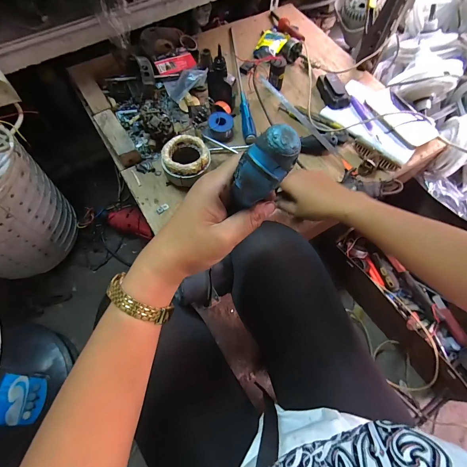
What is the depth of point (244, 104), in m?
0.65
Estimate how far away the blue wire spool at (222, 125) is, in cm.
60.1
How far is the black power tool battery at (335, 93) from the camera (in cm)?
64.4
